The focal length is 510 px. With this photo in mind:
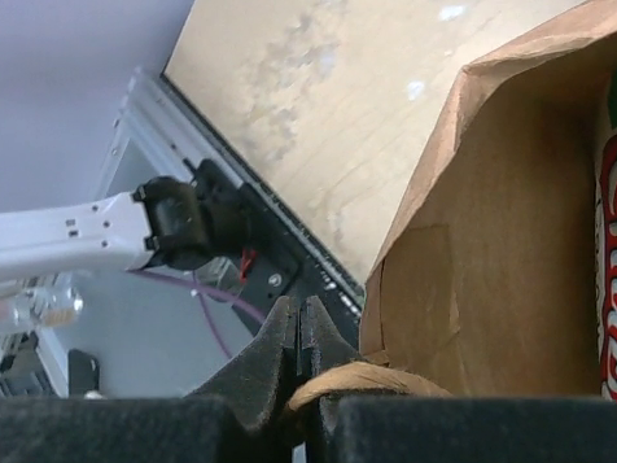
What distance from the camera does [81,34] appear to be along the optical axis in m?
0.631

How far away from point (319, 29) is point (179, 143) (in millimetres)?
245

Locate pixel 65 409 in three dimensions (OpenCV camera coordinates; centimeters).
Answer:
(-1.6, 1.2, 3.3)

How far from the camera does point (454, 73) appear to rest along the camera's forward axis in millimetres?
447

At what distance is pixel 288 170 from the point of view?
1.864 ft

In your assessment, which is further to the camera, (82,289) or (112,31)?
(82,289)

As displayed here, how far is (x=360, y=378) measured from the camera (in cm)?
8.4

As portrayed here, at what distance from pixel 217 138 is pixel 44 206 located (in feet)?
1.072

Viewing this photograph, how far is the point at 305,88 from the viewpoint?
0.550 metres

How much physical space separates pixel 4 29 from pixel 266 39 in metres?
0.295

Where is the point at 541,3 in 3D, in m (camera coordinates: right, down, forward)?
(0.182, -0.178, 0.403)

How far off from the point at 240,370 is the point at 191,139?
0.601 metres

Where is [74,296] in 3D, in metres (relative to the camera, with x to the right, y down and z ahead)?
(-0.397, 0.110, 0.851)

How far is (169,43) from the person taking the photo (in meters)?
0.717

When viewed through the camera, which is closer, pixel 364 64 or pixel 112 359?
pixel 364 64

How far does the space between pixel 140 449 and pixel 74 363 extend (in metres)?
0.915

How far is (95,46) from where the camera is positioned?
653 mm

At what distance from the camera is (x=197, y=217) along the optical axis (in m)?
0.505

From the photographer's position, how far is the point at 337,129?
0.526 metres

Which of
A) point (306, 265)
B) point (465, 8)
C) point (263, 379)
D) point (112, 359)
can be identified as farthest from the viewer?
point (112, 359)

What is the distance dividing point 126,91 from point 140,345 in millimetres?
370

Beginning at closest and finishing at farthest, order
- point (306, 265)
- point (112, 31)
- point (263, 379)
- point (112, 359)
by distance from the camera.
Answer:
point (263, 379), point (306, 265), point (112, 31), point (112, 359)

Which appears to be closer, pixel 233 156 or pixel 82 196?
pixel 233 156
